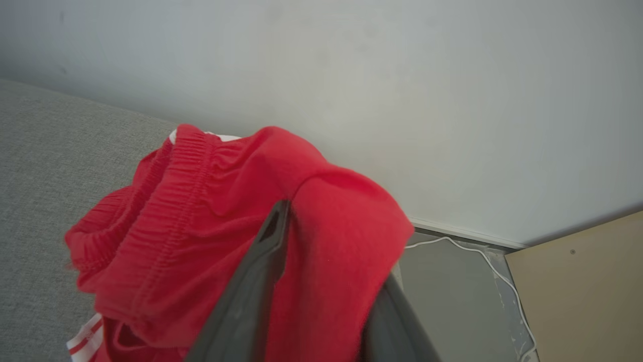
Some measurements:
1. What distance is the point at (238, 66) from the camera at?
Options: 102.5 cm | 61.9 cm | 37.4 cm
37.4 cm
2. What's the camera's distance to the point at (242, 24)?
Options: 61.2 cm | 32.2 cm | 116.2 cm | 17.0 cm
32.2 cm
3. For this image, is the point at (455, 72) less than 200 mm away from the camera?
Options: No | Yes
No
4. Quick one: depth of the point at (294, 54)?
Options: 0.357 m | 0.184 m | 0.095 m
0.357 m
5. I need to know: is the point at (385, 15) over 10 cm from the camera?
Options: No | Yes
Yes
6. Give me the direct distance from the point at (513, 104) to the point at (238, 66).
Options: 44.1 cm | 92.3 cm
44.1 cm
